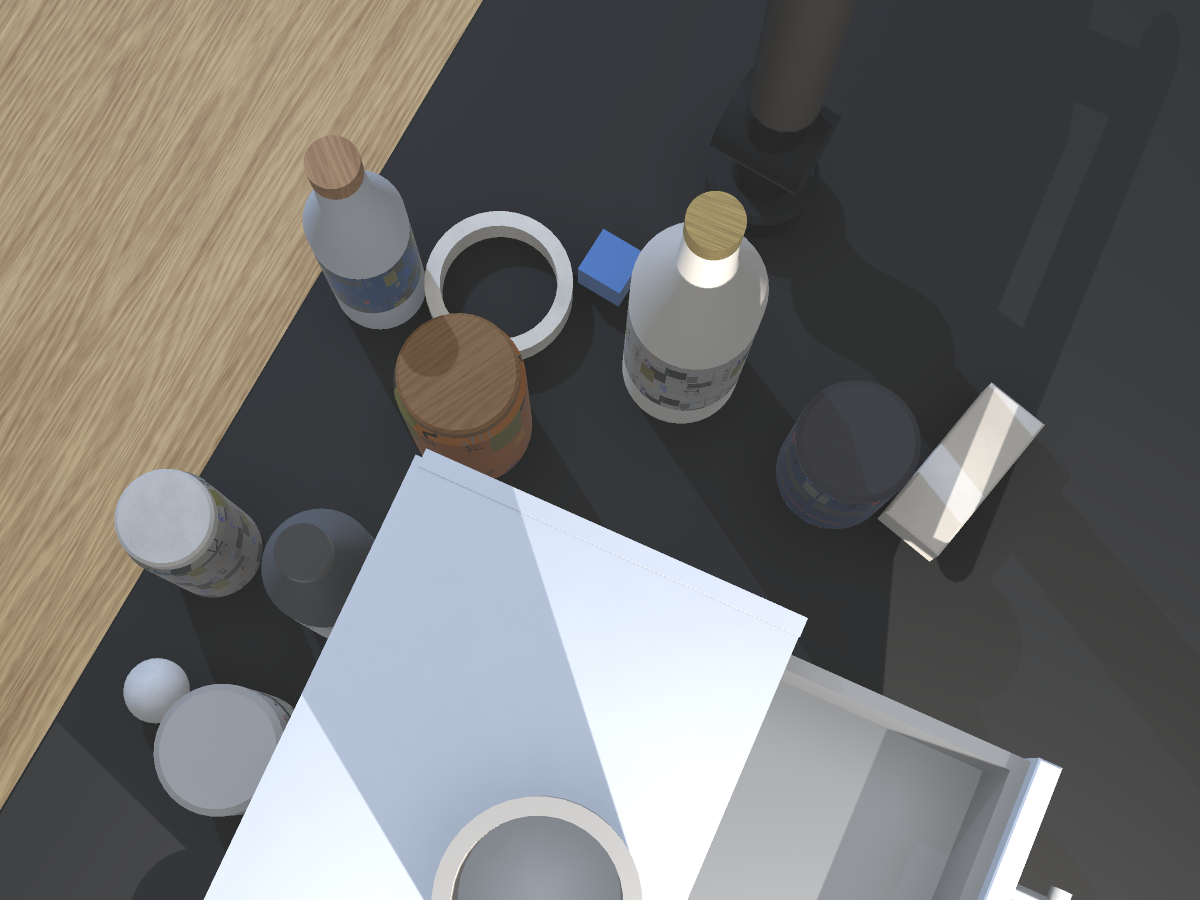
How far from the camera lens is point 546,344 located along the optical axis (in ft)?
3.72

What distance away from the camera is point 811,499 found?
1049mm

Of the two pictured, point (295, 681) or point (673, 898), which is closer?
point (673, 898)

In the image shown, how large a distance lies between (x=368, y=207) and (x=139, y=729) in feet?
1.21

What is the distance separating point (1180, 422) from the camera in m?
1.13

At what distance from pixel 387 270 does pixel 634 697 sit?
331 mm

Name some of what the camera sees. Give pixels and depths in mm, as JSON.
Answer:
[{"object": "bottle", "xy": [314, 565], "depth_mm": 905}, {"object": "block", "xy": [608, 267], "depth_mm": 1116}]

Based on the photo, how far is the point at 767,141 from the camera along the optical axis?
1.02 m

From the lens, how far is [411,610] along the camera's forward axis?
2.741ft

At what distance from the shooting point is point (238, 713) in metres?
0.98

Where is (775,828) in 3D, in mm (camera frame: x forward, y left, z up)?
(900, -91, -196)

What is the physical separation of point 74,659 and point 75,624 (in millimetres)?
38

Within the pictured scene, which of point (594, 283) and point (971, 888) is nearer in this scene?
point (971, 888)

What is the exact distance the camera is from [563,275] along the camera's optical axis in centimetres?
112.3

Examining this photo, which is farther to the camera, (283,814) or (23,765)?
(23,765)

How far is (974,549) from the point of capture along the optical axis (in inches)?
43.95

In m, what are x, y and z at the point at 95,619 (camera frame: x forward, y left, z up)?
(1.894, 0.549, -0.185)

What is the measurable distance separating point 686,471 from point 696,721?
31.8 centimetres
